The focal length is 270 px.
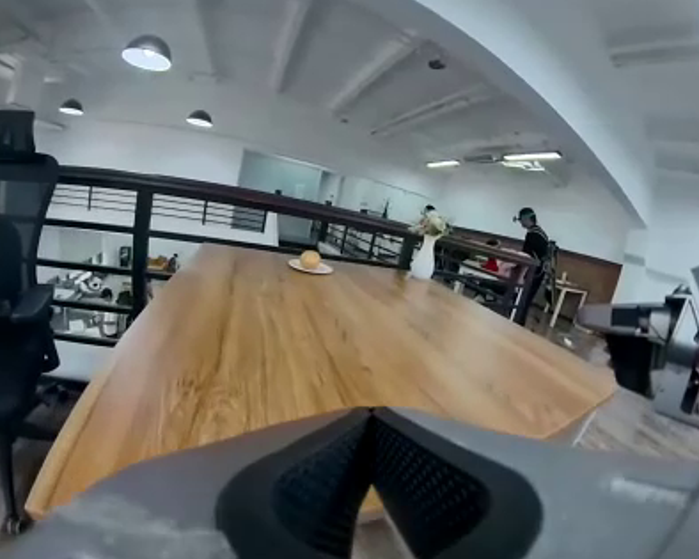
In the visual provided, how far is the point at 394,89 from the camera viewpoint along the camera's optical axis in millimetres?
4212

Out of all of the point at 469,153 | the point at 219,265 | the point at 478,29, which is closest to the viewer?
the point at 219,265

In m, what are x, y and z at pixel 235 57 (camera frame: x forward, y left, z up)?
(3.971, 2.225, 4.207)

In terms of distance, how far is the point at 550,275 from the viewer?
2.993 metres

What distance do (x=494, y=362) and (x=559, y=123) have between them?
225.0 cm

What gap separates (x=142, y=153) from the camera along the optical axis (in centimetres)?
451.5

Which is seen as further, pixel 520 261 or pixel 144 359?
pixel 520 261

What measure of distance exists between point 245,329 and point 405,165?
21.565 feet

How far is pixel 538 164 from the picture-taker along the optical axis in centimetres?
394.9

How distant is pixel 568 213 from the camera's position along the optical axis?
13.910 ft

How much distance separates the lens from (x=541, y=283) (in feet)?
10.224

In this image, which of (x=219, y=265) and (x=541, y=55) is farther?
(x=541, y=55)

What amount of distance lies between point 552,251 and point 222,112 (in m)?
6.665

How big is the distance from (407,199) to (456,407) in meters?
6.052

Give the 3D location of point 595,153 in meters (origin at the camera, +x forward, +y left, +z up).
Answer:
(1.779, -2.274, 1.152)

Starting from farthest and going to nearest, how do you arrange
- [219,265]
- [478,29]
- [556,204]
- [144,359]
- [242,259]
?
[556,204]
[478,29]
[242,259]
[219,265]
[144,359]

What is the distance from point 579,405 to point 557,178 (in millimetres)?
5736

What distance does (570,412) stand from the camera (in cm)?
35.1

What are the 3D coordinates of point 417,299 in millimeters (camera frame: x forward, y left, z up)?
(861, -224, -65)

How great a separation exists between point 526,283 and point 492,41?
181.7 centimetres

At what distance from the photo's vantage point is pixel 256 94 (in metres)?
5.111

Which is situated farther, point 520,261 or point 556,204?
point 556,204

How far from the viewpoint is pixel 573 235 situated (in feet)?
13.678
